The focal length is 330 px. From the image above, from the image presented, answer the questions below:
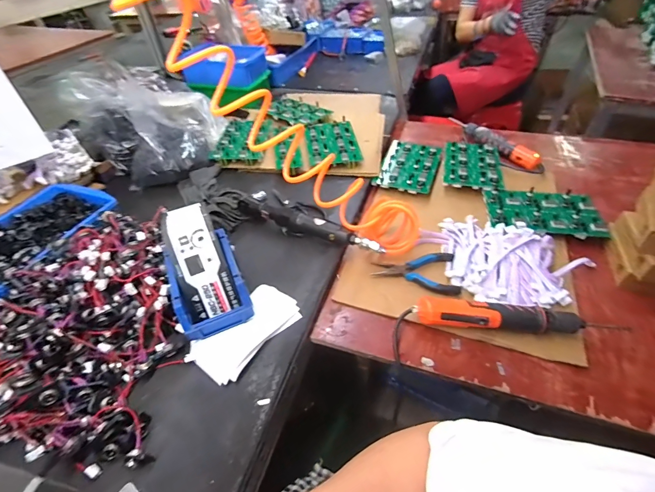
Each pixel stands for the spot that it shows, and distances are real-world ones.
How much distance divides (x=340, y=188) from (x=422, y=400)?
688 mm

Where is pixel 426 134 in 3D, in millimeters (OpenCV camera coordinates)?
(297, -333, 994)

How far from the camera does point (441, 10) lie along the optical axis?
2212 mm

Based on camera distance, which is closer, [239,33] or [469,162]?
[469,162]

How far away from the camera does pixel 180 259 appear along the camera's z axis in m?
0.493

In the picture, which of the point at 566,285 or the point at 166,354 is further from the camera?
the point at 566,285

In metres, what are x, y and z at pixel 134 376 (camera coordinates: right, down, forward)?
(-0.264, 0.179, 0.453)

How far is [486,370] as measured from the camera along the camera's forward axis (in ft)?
1.579

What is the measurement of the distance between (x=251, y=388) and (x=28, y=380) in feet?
0.868

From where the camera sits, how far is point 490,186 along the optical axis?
736 mm

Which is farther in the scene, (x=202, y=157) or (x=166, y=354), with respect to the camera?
(x=202, y=157)

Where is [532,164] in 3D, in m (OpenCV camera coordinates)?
(0.516, -0.206, 0.832)

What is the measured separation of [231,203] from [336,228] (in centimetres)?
23.1

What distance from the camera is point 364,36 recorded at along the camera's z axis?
1.521 metres

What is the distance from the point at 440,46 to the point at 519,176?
6.988 feet

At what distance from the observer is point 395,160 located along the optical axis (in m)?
0.827

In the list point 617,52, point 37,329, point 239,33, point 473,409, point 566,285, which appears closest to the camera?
point 37,329

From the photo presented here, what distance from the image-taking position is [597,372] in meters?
0.476

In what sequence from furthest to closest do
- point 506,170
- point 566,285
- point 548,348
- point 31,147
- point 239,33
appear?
point 239,33 > point 506,170 > point 31,147 > point 566,285 > point 548,348

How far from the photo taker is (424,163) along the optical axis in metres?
0.823

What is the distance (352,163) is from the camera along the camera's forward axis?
0.800 meters

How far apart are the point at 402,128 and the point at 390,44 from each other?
0.753ft

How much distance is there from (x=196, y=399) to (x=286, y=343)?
0.454 ft
